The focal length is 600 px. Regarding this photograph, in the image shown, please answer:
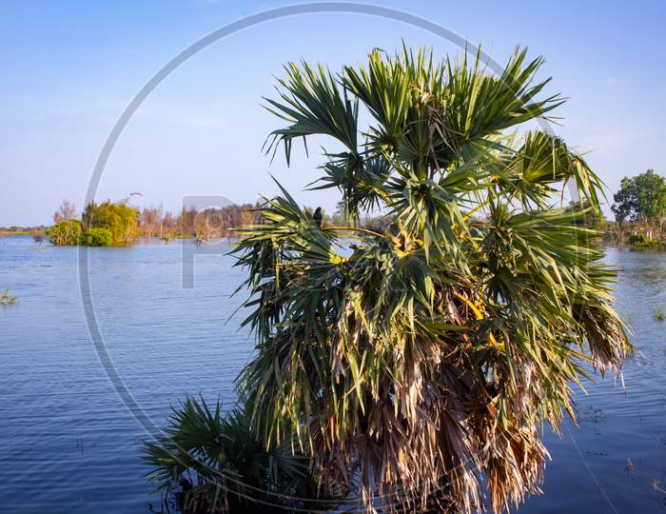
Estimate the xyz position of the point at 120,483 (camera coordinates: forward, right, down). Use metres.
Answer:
(9.37, -3.33, 3.53)

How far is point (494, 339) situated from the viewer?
611cm

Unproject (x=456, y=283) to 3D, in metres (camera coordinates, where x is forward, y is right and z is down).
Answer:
(6.04, 1.24, 0.26)

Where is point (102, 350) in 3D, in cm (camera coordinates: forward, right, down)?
(1948, -751, 305)

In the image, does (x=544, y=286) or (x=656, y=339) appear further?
(x=656, y=339)

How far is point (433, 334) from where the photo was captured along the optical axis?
5.73 meters

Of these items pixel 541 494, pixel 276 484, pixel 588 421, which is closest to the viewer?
pixel 276 484

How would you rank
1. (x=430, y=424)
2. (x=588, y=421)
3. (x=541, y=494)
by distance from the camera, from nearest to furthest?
1. (x=430, y=424)
2. (x=541, y=494)
3. (x=588, y=421)

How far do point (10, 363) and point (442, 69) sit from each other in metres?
16.0

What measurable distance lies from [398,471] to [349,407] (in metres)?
0.79

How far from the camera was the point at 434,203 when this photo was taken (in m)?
5.69

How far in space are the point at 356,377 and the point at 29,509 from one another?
5990 mm

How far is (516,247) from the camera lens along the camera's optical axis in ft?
19.1

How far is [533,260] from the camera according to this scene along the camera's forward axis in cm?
559

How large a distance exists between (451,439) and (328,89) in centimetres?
378

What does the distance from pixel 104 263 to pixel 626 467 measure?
172 feet

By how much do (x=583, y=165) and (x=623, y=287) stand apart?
2720cm

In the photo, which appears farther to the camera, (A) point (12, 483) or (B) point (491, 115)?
(A) point (12, 483)

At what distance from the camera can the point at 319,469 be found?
238 inches

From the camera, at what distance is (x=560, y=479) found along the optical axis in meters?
9.31

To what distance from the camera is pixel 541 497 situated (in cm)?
869

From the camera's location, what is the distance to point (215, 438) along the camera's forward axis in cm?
744

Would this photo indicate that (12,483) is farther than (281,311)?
Yes
